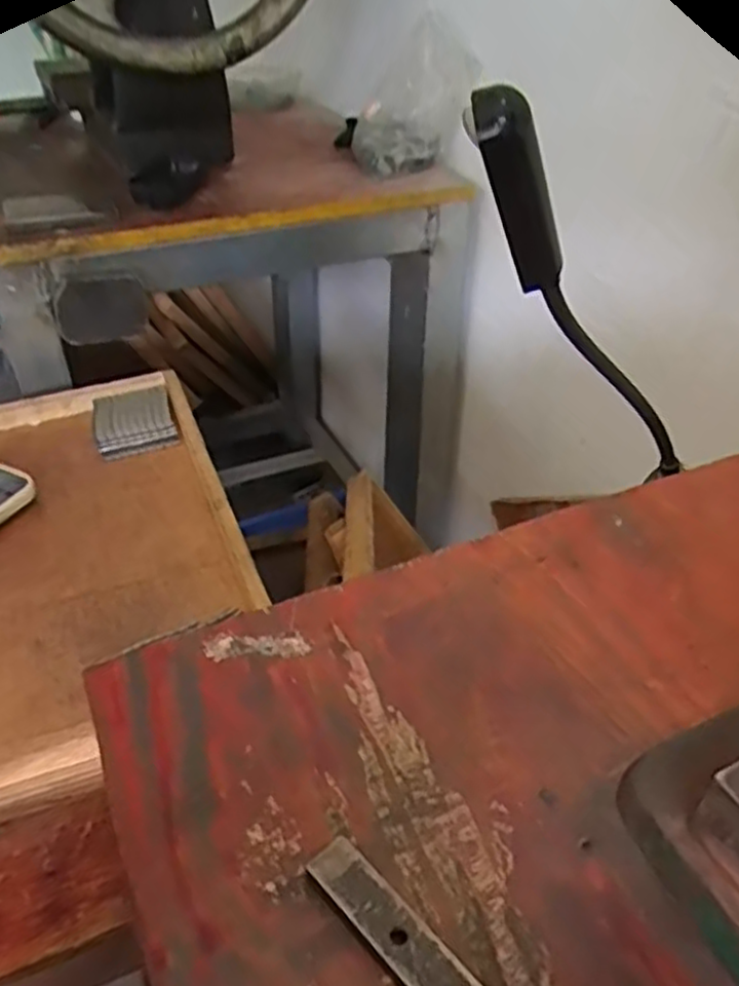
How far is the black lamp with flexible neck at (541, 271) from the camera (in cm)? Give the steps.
Edges: (481, 87), (647, 480)
True span ≈ 19.1 cm
Apparent span = √((647 − 481)² + (480 − 87)²) = 427 px
Focal length ≈ 760 px
Distance from the camera = focal length × true span ÷ apparent span = 760 × 19.1 ÷ 427 = 34.0 cm
